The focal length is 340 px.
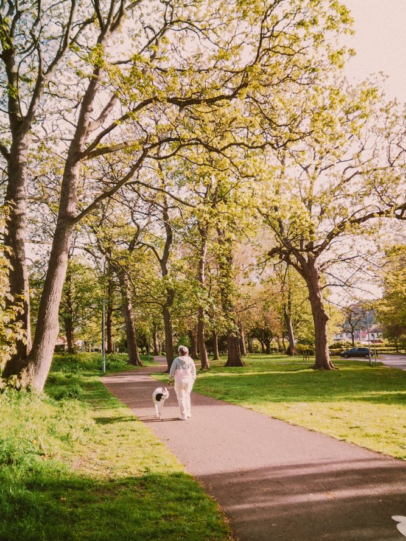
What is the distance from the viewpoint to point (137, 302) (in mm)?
19551

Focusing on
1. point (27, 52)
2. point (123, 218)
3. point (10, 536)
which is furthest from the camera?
point (123, 218)

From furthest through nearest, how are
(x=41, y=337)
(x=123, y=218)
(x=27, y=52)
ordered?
(x=123, y=218) > (x=27, y=52) > (x=41, y=337)

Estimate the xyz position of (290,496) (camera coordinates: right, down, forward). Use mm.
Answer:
(1164, 3025, 4441)

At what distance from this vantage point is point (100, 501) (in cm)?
433

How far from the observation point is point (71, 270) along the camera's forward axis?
3161 centimetres

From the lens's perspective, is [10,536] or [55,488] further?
[55,488]

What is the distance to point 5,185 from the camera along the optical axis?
44.6ft

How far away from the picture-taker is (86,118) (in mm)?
10554

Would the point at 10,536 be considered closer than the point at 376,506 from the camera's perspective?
Yes

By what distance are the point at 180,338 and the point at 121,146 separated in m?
38.0

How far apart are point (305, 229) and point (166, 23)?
8.88m

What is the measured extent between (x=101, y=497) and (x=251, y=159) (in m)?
8.16

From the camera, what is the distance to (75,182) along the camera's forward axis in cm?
1042

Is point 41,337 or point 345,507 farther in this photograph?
point 41,337

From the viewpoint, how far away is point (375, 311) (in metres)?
30.8

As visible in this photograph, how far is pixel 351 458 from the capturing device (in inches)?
225

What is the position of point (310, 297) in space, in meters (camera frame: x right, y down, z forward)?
(7.02, 1.81, 22.23)

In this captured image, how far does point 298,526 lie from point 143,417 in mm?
6383

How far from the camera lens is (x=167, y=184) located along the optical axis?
40.2 feet

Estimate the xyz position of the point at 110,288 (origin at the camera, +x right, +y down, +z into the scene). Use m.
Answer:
(-6.63, 1.30, 24.94)

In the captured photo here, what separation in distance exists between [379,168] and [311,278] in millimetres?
7309

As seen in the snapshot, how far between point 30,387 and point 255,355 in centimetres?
3815
